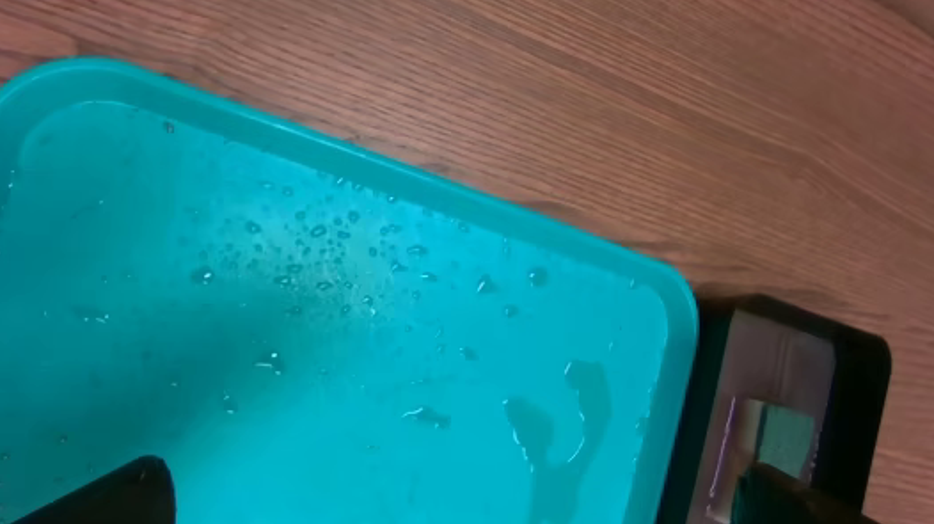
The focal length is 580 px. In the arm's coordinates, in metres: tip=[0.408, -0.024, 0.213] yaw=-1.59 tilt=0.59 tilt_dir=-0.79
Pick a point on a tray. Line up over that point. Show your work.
Tray: at (228, 299)
Going straight down, the gripper lands at: (271, 333)
Offset right in the picture ≈ -0.021 m
Offset up in the picture ≈ 0.018 m
Picture right, in the arm's axes = (cos(yaw), sin(yaw)) = (cos(-1.59), sin(-1.59)) = (-0.019, -1.000)
Picture up, in the arm's axes = (-sin(yaw), cos(yaw)) = (1.000, -0.019)
Move = offset right * picture right + offset up * picture up = -0.021 * (-0.019, -1.000) + 0.018 * (1.000, -0.019) = (0.018, 0.021) m
Target = tip + move = (0.408, -0.024) + (0.018, 0.021) = (0.426, -0.003) m
Length of the move = sqrt(0.018^2 + 0.021^2) = 0.028 m
Already lined up (within 0.02 m)? 0.028 >= 0.02, so no
